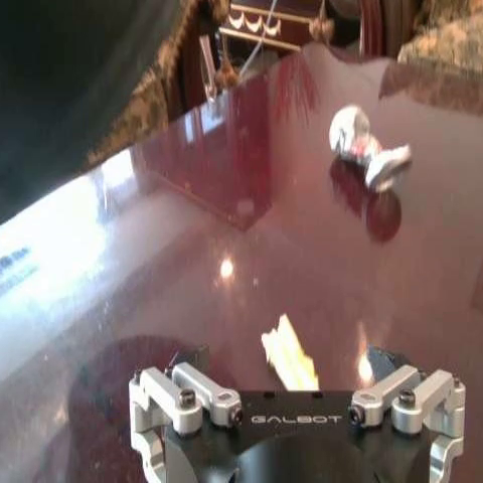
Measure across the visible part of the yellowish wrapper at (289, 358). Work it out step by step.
Physical size ~ 2.6 cm
Edge pixels: (274, 368), (303, 350)
Apparent size = sqrt((303 - 274)**2 + (368 - 350)**2) = 34 px
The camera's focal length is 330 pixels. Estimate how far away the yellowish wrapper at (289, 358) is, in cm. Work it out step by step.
Depth = focal length * physical size / apparent size = 330 * 2.6 / 34 = 25.2 cm
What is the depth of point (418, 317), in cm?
29.0
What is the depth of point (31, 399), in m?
0.26
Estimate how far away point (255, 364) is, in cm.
26.8
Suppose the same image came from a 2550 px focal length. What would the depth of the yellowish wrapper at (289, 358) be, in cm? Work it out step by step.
Depth = focal length * physical size / apparent size = 2550 * 2.6 / 34 = 195.0 cm
